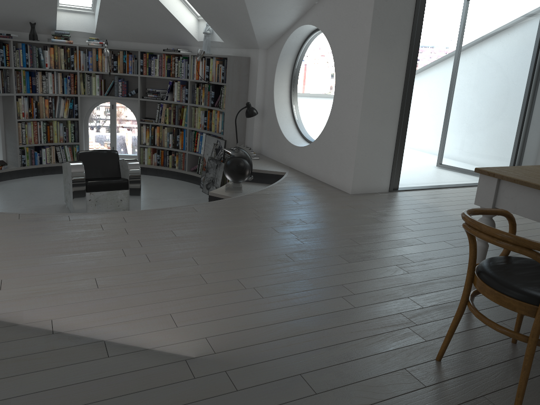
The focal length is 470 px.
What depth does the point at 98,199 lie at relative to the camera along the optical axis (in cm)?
571

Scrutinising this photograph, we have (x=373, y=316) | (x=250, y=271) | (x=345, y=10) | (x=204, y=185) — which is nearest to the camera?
(x=373, y=316)

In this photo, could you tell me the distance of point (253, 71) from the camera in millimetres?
6685

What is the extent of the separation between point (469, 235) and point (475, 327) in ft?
2.48

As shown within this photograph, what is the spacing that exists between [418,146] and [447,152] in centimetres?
1942

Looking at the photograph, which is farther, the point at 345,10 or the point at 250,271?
the point at 345,10

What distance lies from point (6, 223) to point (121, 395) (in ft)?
7.16

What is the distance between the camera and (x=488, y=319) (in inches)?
74.7

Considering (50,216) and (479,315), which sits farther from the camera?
(50,216)

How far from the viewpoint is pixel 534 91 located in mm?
5882

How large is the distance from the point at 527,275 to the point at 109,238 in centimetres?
256

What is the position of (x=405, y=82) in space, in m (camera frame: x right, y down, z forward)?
(1.43, -1.12, 4.91)

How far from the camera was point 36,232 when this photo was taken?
3275mm

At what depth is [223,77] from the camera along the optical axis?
683 centimetres

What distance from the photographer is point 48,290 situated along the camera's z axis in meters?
2.50

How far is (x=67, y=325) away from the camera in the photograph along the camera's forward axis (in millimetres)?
2198

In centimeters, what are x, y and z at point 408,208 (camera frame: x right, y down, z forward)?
(137, 19, 463)

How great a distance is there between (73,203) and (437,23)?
17429mm

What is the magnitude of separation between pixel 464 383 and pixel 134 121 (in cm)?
3202

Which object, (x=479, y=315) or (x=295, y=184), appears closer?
(x=479, y=315)

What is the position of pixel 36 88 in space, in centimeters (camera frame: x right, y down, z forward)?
(-358, -153, 716)

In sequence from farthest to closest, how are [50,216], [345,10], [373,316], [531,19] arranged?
[531,19] → [345,10] → [50,216] → [373,316]

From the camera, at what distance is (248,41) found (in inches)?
255
